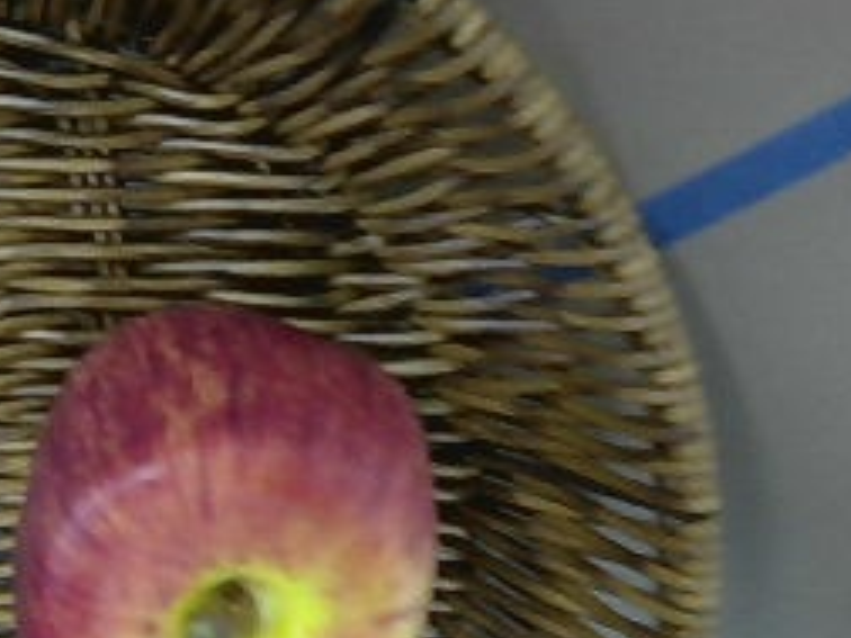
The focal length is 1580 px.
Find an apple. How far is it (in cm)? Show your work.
Pixel: (224, 558)
Edge pixels: (21, 514), (427, 600)
Span in the image = √((427 − 21)² + (600 − 514)²) = 415 px
Physical span ≈ 6.4 cm
Distance from the camera = focal length × physical span ÷ span in the image = 1580 × 6.4 ÷ 415 = 24.4 cm
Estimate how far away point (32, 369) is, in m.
0.292
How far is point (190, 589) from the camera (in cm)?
23.6
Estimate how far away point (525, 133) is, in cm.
25.5
